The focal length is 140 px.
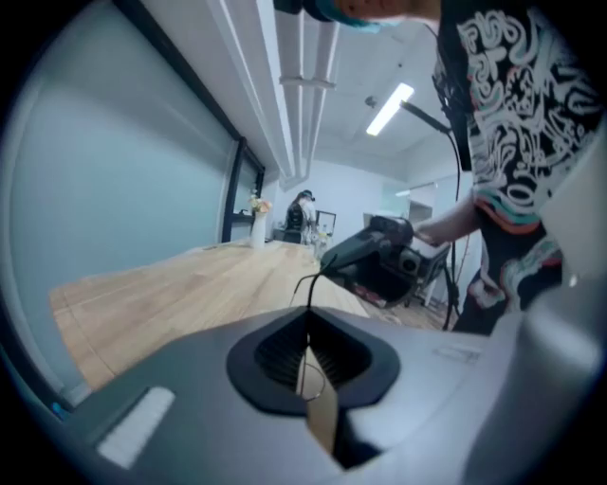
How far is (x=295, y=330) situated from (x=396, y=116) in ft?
11.858

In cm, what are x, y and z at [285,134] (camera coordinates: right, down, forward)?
(-25.1, -130.6, 159.7)

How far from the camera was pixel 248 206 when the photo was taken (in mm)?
2170

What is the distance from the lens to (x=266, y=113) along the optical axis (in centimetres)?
116.2

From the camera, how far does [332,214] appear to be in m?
2.915

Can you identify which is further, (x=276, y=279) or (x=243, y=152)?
(x=243, y=152)

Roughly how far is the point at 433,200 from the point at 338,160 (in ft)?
8.445

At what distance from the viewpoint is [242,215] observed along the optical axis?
1893mm

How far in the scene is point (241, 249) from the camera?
2.651 feet

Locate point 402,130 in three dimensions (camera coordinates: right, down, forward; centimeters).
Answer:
(215.6, -235.4, 234.2)

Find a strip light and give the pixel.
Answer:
(388, 113)

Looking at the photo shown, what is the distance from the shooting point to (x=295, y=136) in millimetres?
1619

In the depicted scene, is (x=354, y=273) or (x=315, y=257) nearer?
(x=354, y=273)

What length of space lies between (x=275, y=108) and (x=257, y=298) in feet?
5.373

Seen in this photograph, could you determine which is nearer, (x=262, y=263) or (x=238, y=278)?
(x=238, y=278)

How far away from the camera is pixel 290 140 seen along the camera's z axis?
174.4cm

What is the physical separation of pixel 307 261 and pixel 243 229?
1658 mm

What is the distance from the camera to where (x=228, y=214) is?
1416 millimetres
